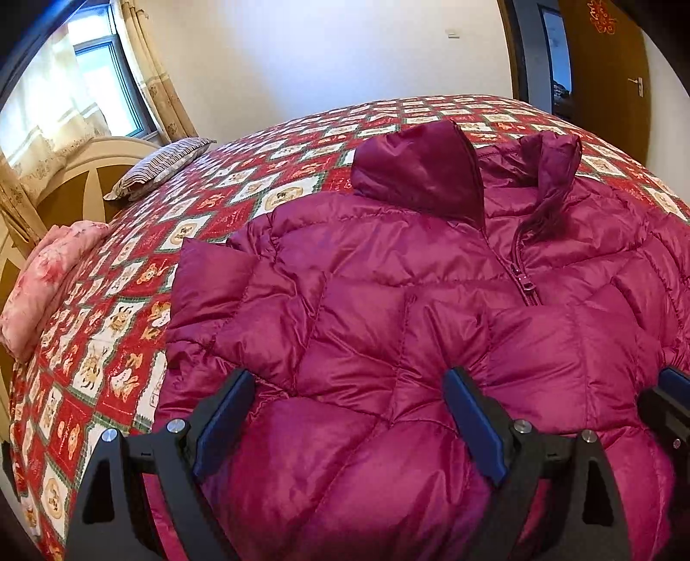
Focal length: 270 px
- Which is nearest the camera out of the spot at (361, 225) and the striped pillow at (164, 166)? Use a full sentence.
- Measured from the camera, the closer of the spot at (361, 225) and the striped pillow at (164, 166) is the spot at (361, 225).
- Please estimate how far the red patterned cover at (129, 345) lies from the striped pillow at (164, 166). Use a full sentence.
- The distance from the red patterned cover at (129, 345) to the striped pillow at (164, 166) is 117.1 cm.
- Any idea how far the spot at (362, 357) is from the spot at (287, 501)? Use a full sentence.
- The straight-line distance between the spot at (362, 357) and the spot at (287, 501) is 6.9 cm.
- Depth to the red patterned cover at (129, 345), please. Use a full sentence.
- The red patterned cover at (129, 345) lies at roughly 20.0 cm from the camera.
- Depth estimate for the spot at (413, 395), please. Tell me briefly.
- The spot at (413, 395) is at a depth of 10.4 cm.
